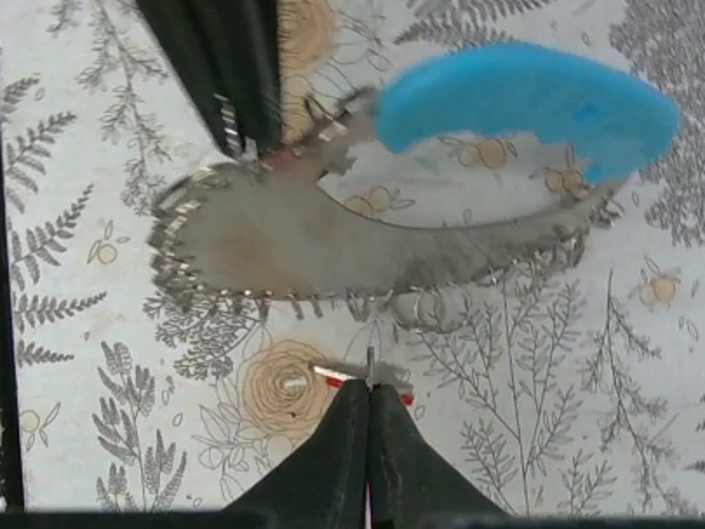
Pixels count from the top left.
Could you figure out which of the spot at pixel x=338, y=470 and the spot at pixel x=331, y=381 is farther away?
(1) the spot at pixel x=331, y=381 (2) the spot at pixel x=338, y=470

(1)

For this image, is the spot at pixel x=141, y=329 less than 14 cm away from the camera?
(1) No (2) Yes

(1)

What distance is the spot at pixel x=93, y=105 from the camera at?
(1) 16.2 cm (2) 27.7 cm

(2)

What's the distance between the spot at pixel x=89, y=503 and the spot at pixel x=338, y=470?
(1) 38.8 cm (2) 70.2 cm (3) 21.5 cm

(3)

